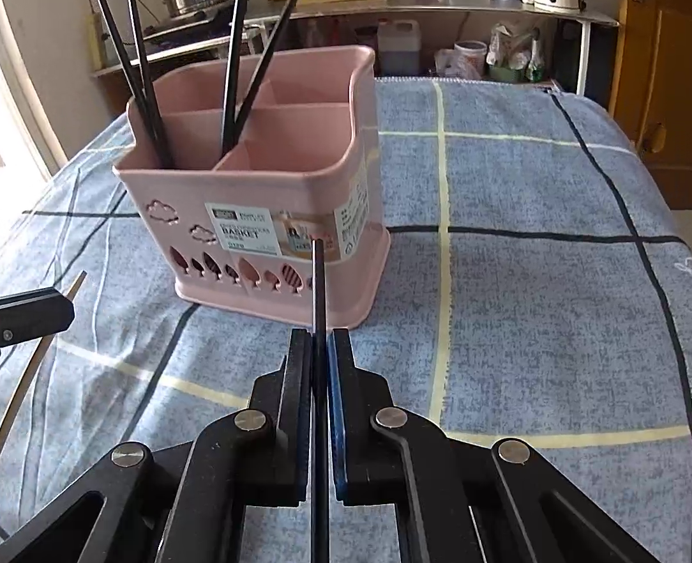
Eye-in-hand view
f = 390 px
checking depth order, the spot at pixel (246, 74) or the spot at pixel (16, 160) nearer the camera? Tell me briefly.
The spot at pixel (246, 74).

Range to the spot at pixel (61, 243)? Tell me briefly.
About 33.4 cm.

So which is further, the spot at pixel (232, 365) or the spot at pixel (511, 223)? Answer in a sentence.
That would be the spot at pixel (511, 223).

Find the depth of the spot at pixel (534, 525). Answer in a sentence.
The spot at pixel (534, 525) sits about 5.0 cm away.

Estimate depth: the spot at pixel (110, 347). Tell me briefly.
24.1 cm, roughly.

